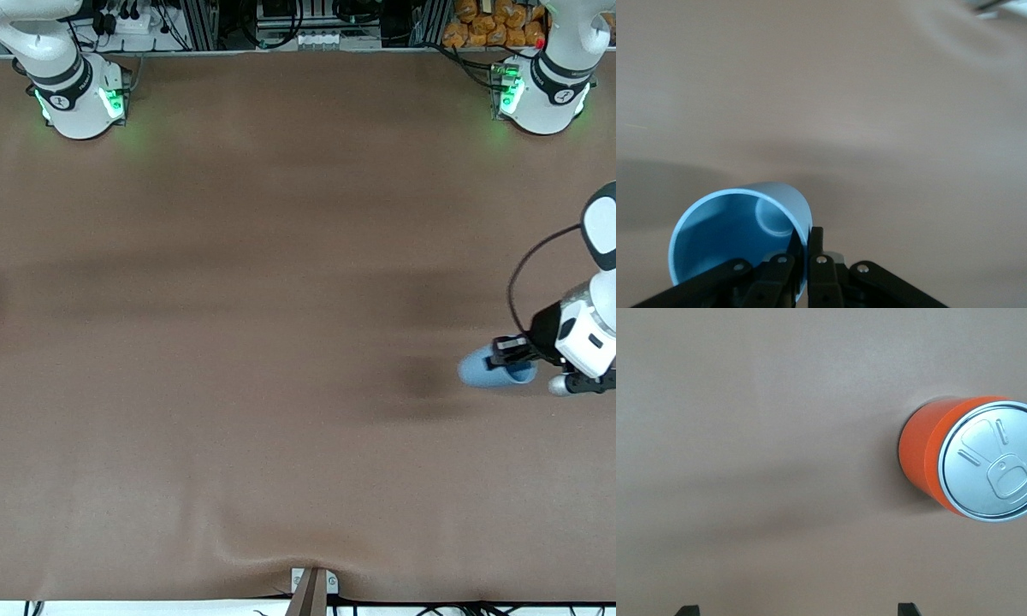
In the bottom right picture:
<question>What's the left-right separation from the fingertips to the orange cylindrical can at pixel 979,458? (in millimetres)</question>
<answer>Right 220 mm</answer>
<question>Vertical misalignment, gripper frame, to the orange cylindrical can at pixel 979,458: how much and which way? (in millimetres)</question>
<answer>Up 65 mm</answer>
